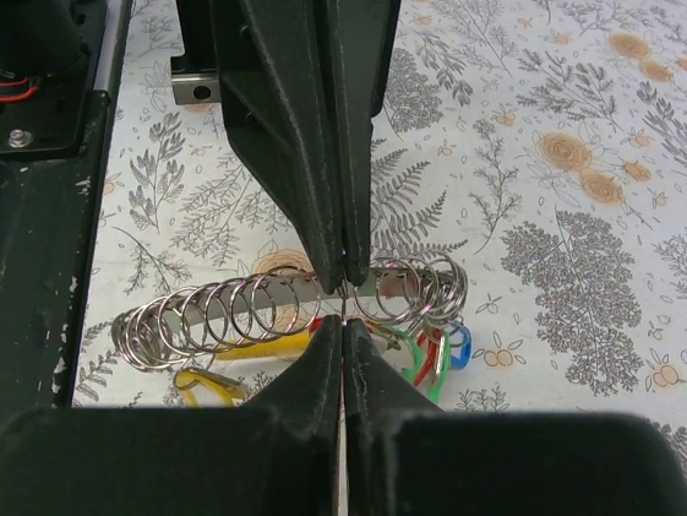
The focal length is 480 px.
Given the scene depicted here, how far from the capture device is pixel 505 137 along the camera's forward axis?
369mm

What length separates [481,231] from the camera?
0.316 m

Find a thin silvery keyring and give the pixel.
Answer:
(345, 293)

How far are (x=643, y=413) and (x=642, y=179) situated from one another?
185mm

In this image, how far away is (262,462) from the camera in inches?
1.28

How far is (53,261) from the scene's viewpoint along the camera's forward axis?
0.922 feet

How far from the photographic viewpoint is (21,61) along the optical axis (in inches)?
13.40

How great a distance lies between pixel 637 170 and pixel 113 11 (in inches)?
17.84

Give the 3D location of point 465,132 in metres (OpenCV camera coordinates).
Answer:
(0.094, -0.096, 0.369)

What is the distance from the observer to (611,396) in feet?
0.845

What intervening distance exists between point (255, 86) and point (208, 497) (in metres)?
0.139

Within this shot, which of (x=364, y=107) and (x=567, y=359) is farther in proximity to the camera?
(x=567, y=359)

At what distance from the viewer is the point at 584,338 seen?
0.276 m

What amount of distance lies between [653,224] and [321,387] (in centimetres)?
32.9

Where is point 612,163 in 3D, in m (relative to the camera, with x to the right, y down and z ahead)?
(0.204, -0.071, 0.362)

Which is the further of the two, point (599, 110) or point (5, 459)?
point (599, 110)

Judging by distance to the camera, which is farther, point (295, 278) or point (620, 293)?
point (620, 293)

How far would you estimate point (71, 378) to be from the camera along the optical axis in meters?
0.247

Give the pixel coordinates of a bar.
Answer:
(232, 314)
